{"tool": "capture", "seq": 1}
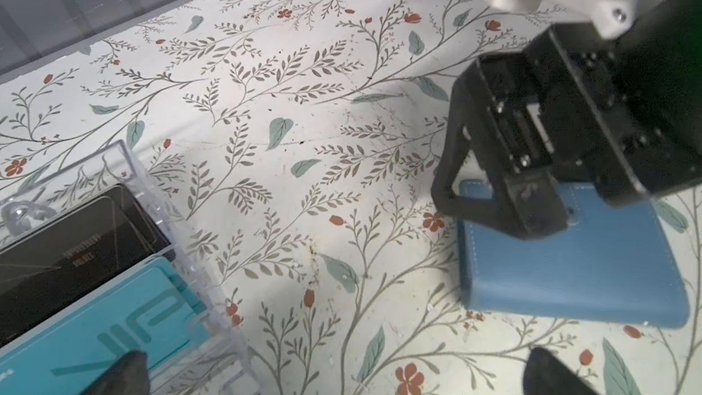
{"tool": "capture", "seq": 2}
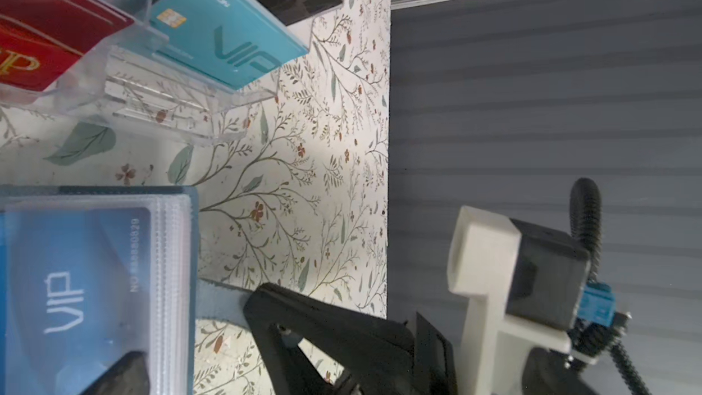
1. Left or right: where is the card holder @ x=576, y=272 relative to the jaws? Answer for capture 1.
Right
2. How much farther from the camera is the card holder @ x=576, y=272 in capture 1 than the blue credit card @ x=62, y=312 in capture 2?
5.6 cm
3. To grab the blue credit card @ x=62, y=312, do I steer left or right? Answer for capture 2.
Left
